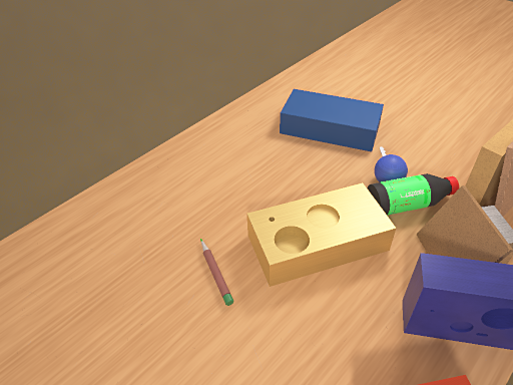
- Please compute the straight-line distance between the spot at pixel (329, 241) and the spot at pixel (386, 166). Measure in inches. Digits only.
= 7.7
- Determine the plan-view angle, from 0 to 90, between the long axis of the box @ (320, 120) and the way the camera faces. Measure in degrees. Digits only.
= 69
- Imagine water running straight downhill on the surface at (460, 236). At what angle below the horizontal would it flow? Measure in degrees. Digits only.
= 65
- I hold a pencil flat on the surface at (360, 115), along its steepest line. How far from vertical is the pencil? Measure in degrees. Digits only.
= 90
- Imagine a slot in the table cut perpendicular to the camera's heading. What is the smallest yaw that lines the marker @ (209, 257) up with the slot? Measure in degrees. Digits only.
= 66
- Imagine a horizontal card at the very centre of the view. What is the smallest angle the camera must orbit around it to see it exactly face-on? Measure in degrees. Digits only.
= 45
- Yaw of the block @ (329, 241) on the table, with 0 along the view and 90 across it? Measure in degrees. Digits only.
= 73
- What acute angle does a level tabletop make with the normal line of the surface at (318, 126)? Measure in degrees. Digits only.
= 0
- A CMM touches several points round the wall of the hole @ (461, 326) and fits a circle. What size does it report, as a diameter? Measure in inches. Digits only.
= 1.0
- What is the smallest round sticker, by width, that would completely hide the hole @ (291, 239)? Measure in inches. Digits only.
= 2.0
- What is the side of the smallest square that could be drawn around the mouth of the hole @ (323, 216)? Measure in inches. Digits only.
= 1.9
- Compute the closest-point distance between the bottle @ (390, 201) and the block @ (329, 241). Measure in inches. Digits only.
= 0.4
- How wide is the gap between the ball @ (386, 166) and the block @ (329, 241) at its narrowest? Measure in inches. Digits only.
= 2.1
